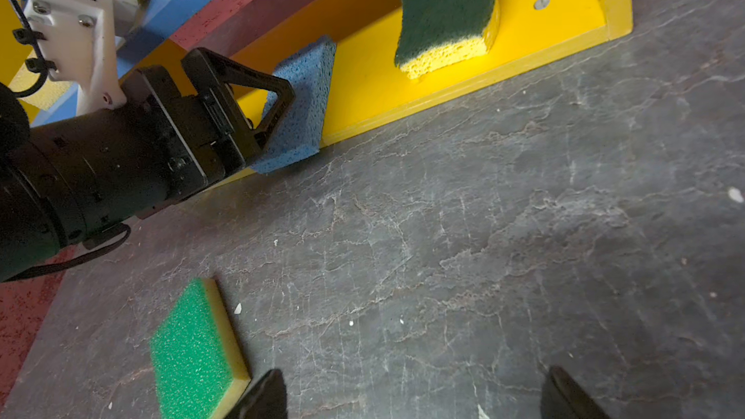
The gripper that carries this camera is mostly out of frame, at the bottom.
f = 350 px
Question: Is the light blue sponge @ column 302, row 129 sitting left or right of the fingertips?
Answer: left

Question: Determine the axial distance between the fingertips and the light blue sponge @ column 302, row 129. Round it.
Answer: about 22 centimeters

